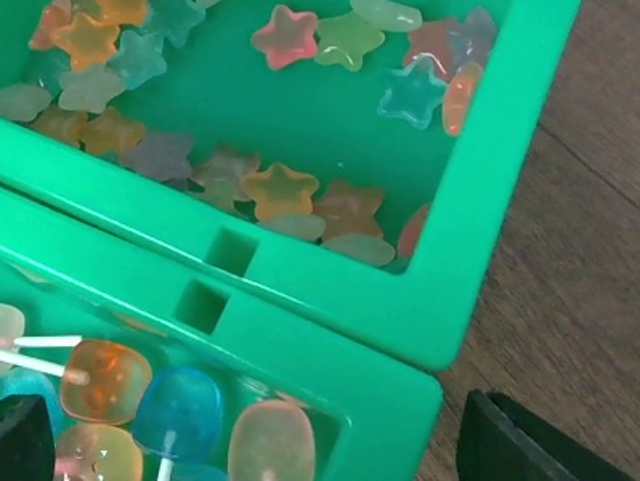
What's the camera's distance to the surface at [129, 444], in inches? It's roughly 6.1 inches from the lens.
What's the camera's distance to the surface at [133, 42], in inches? It's roughly 7.7 inches from the lens.
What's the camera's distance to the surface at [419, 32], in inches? It's roughly 7.3 inches from the lens.
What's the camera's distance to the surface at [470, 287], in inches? It's roughly 3.6 inches from the lens.
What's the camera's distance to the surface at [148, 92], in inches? It's roughly 7.5 inches from the lens.
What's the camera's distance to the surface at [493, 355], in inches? It's roughly 6.5 inches from the lens.
